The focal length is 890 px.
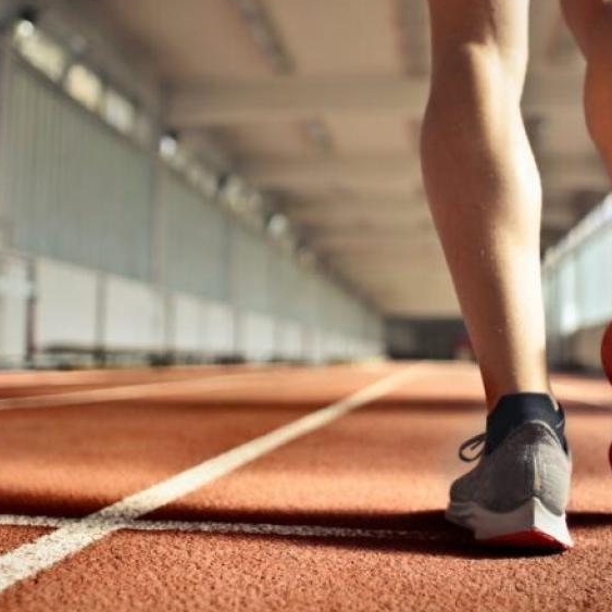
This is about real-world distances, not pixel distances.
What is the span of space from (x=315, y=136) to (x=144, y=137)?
4645 millimetres

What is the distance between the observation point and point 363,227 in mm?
31398

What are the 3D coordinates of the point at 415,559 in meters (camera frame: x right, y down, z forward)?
(0.13, 0.29, 1.03)

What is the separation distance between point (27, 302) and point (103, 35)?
15.9 feet

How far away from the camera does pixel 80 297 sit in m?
14.0

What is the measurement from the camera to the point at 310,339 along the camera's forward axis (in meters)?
36.2

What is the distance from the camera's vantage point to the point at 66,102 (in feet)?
44.1

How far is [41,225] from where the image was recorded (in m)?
12.6

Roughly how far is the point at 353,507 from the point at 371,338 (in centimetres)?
5696

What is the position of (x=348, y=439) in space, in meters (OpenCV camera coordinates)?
(0.13, 0.41, 2.72)

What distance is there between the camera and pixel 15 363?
39.9ft

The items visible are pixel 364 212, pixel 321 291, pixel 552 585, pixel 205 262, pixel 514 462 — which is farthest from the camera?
pixel 321 291

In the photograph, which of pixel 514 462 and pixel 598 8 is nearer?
pixel 514 462

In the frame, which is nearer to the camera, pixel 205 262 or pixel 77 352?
pixel 77 352

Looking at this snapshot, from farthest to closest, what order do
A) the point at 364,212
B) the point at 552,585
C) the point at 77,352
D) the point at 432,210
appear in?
the point at 364,212, the point at 77,352, the point at 432,210, the point at 552,585

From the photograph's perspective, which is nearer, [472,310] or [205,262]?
[472,310]

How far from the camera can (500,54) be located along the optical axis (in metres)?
1.28

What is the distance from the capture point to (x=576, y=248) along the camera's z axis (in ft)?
100.0

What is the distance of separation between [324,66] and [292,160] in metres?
6.54

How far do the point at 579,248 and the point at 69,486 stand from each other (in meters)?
30.1

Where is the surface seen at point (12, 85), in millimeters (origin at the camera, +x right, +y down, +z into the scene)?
(-3898, -2932, 11722)

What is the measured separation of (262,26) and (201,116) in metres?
3.38

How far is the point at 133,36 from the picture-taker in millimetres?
14924
